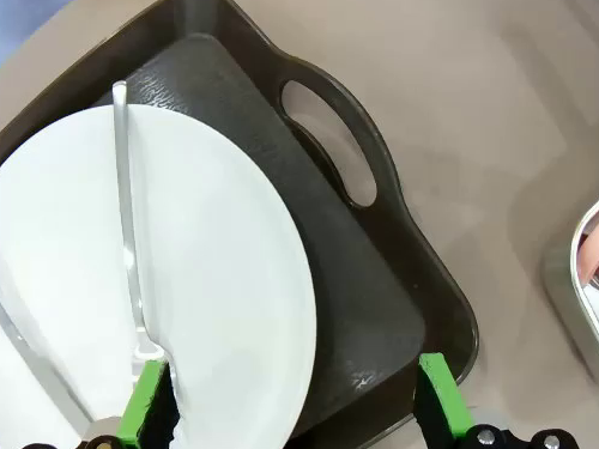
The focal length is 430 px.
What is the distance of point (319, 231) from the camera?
24.0 cm

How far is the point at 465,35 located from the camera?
0.833ft

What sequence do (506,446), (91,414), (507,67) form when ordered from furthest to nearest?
(507,67) > (91,414) > (506,446)

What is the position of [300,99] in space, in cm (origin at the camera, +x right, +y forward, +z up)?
(0.1, 25.6, 7.5)

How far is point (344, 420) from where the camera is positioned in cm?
21.4

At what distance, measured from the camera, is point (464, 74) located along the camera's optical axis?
25.0 centimetres

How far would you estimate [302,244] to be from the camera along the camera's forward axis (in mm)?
217

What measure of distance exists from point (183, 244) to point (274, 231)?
0.171ft

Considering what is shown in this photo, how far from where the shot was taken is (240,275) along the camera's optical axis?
223 mm

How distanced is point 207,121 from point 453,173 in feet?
0.490

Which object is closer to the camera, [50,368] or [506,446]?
[506,446]

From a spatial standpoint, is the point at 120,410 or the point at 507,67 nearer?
the point at 120,410

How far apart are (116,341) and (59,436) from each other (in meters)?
0.080

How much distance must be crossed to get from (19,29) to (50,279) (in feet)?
4.827

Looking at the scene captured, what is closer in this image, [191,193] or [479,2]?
[191,193]

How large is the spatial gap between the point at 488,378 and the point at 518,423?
0.036 m

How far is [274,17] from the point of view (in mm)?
267

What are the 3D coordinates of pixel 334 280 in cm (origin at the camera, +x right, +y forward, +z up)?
(1.9, 23.5, -3.1)

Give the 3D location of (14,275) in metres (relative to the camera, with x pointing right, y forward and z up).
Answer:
(-0.186, 0.242, -0.032)

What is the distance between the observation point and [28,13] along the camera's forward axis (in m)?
1.216

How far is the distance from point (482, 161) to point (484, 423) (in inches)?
7.06

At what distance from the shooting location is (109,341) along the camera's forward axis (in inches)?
9.19

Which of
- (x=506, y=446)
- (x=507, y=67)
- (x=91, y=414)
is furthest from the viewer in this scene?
(x=507, y=67)
